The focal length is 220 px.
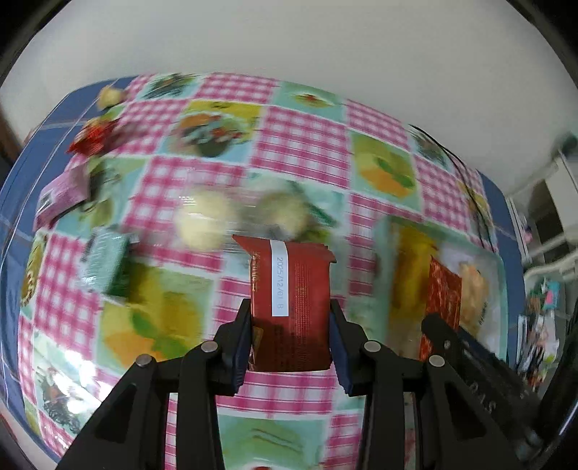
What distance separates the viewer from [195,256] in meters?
0.198

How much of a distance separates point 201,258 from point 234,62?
0.345 metres

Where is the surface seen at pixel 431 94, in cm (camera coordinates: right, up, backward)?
(27.3, 29.2, -28.0)

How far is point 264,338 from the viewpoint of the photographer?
101 millimetres

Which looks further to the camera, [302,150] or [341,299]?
[302,150]

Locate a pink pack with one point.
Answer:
(61, 195)

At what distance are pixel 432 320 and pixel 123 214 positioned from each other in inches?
12.24

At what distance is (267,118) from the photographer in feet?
0.882

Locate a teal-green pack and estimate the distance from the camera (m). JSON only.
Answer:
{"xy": [107, 265], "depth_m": 0.149}

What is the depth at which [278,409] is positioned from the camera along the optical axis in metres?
0.164

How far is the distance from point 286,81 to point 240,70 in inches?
3.40

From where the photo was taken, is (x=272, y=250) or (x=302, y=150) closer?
(x=272, y=250)

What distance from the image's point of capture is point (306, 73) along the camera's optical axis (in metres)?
0.297

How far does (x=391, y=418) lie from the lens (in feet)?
0.138

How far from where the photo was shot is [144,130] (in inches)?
9.04

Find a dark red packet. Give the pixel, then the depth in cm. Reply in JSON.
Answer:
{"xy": [290, 307], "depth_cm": 10.5}

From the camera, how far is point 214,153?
23.6 cm

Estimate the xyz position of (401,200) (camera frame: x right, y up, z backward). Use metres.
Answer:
(0.154, 0.066, -0.271)

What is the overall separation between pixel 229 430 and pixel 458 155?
25.36 inches

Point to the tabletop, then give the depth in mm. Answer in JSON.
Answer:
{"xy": [303, 144], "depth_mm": 264}

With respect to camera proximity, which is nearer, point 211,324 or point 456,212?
point 211,324

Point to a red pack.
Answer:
(96, 139)
